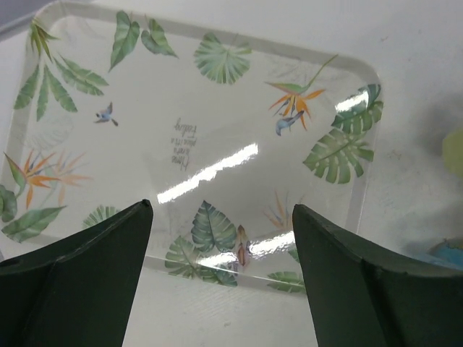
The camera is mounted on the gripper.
Quick sanity check: is the leaf-patterned tray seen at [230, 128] closer than 100 millimetres to the end effector tips? no
